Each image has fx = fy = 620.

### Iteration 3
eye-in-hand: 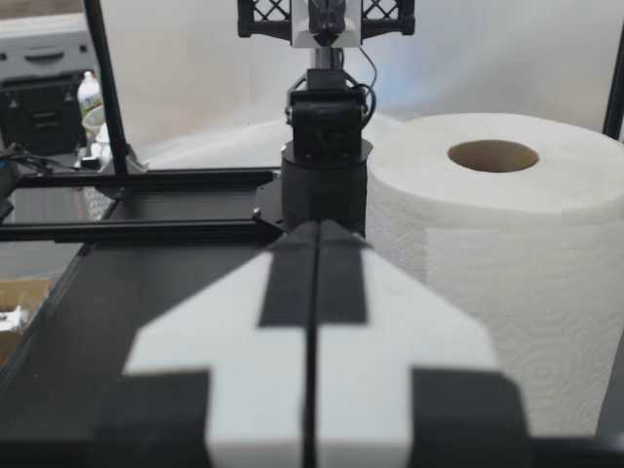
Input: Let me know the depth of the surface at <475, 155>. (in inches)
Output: 12.9
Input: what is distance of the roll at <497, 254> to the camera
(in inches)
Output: 10.5
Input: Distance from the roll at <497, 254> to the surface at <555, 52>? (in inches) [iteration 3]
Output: 32.6
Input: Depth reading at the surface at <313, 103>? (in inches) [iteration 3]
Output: 30.4

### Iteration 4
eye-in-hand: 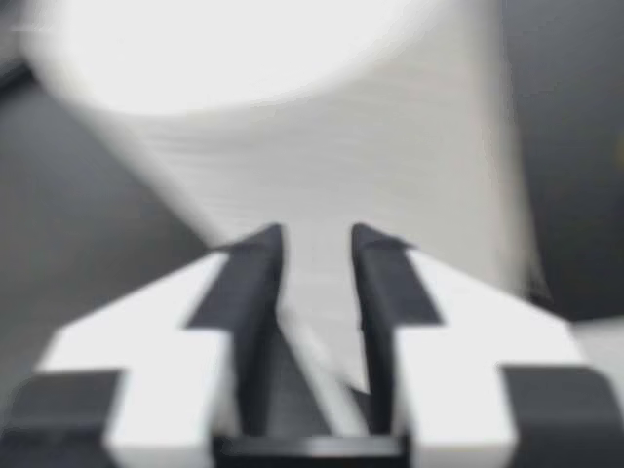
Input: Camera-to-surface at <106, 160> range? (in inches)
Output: 22.2
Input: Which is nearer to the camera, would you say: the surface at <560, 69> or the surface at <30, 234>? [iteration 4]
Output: surface at <560, 69>
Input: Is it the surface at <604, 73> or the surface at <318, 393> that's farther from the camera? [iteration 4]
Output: surface at <604, 73>
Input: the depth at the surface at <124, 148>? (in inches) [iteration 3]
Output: 40.0
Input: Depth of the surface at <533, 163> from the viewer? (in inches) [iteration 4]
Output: 17.3
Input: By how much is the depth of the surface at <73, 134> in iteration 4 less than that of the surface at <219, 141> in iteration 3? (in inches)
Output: 20.2
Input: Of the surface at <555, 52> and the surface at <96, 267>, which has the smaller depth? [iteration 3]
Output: surface at <96, 267>
